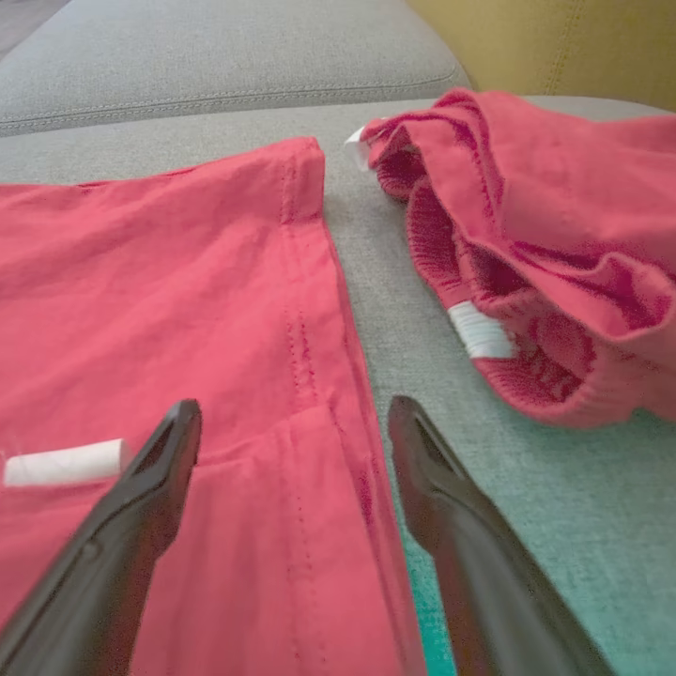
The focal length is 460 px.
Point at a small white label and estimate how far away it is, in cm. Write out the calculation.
Location: (480, 331)
Opposite edges: (464, 301), (495, 358)
Size in the image = √((495 − 464)² + (358 − 301)²) = 65 px
Actual size ≈ 2.0 cm
Depth = focal length × actual size ÷ size in the image = 460 × 2.0 ÷ 65 = 14.2 cm
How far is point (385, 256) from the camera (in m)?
0.172
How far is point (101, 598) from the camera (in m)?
0.063
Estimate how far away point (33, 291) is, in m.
0.159
